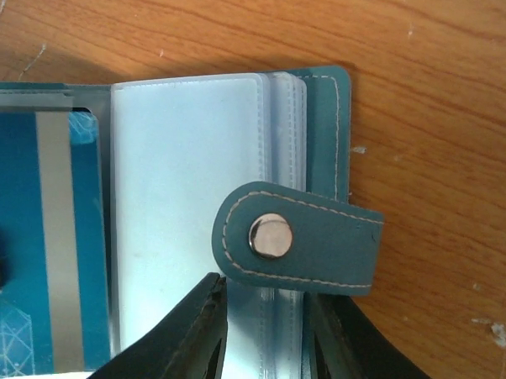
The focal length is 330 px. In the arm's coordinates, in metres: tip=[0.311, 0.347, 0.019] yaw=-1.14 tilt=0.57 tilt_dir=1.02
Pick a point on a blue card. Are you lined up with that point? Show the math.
Blue card: at (49, 244)
Spot straight below the gripper: (272, 287)
Error right in the image ~ -0.064 m
Error up in the image ~ 0.013 m
Image right, in the arm's axes = (cos(yaw), sin(yaw)) = (cos(-1.14), sin(-1.14)) = (0.418, -0.909)
Image up, in the arm's axes = (-sin(yaw), cos(yaw)) = (0.909, 0.418)
Move = error right * image right + error up * image up = -0.064 * (0.418, -0.909) + 0.013 * (0.909, 0.418) = (-0.015, 0.064) m
Goal = tip + move = (0.311, 0.347) + (-0.015, 0.064) = (0.296, 0.411) m
Length of the move = sqrt((-0.015)**2 + 0.064**2) = 0.066 m
Lined up (within 0.02 m)? 0.066 >= 0.02, so no
